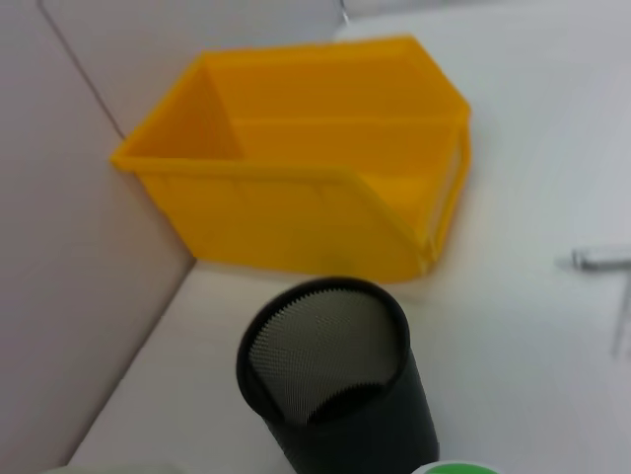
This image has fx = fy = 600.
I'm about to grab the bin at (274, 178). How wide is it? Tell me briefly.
Probably around 17.0 centimeters.

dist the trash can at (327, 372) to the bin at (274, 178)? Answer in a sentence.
The distance is about 12.2 centimeters.

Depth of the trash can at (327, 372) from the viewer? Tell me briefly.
About 34.8 centimeters.

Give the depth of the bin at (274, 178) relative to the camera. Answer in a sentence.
The depth is 37.3 centimeters.

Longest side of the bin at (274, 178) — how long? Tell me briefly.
25.5 centimeters or so.

